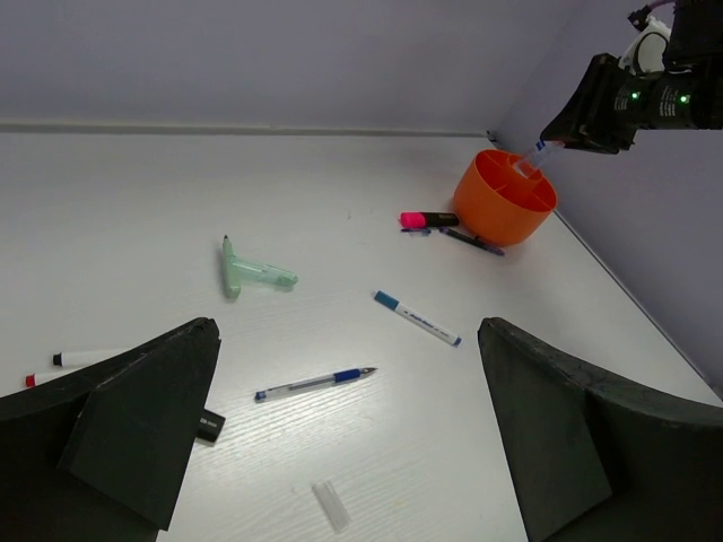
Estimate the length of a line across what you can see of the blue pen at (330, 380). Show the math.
Actual size ≈ 13.7 cm
Edge pixels: (254, 397), (376, 370)
Apparent size = √((376 - 254)² + (397 - 370)²) = 125 px
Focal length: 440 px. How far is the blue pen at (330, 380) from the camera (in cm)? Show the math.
Distance = focal length · actual size / apparent size = 440 · 13.7 / 125 = 48.2 cm
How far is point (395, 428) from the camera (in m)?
0.462
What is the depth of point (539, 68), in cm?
92.1
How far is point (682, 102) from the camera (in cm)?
43.6
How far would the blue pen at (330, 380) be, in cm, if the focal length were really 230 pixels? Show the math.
Distance = focal length · actual size / apparent size = 230 · 13.7 / 125 = 25.2 cm
